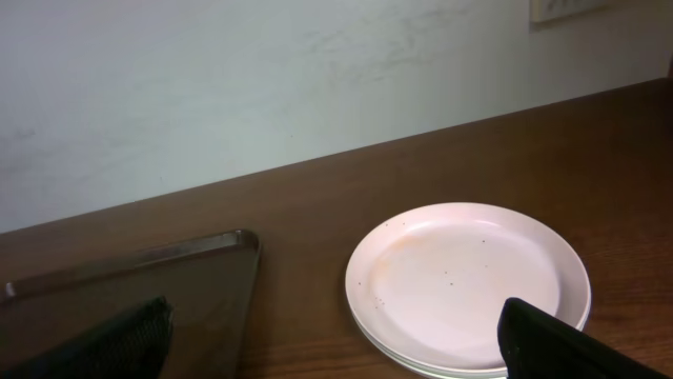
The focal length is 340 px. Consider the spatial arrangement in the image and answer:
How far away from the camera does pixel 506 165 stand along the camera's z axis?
456 millimetres

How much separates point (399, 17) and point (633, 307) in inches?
18.08

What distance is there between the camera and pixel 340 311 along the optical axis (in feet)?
1.023

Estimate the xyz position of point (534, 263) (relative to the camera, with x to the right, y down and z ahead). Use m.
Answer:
(0.174, 0.065, 0.292)

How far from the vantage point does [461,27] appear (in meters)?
0.529

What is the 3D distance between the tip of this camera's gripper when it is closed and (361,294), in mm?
220

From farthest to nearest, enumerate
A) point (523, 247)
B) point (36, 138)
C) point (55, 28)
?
point (36, 138), point (55, 28), point (523, 247)

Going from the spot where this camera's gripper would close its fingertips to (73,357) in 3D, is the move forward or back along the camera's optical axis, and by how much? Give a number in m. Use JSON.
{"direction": "back", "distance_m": 0.033}

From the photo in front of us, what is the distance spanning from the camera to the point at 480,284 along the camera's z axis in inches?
11.48

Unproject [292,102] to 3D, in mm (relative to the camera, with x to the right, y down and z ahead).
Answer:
(-69, -146, 583)

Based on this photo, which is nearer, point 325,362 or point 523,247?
point 325,362

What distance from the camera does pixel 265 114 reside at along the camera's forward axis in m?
0.591

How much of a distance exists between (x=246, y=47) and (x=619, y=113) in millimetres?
578

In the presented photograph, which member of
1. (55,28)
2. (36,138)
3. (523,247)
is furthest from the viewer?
(36,138)

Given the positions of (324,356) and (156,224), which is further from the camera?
(156,224)

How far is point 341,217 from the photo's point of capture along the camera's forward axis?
0.444 meters

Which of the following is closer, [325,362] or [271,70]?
[325,362]

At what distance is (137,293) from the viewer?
1.326 ft

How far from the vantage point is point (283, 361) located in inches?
11.02

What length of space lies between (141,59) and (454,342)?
58.7cm

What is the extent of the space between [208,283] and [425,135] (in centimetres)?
42.5

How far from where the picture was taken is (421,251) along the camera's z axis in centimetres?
33.8

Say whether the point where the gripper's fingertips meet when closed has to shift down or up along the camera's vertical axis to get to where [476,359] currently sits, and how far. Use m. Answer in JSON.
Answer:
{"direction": "down", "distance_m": 0.086}

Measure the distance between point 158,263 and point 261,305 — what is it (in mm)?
193

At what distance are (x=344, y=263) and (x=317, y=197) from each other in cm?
15.8

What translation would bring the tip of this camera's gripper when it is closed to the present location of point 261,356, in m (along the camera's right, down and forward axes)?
(-0.061, 0.108, 0.194)

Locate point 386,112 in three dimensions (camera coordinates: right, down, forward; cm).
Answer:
(9.2, -13.2, 59.4)
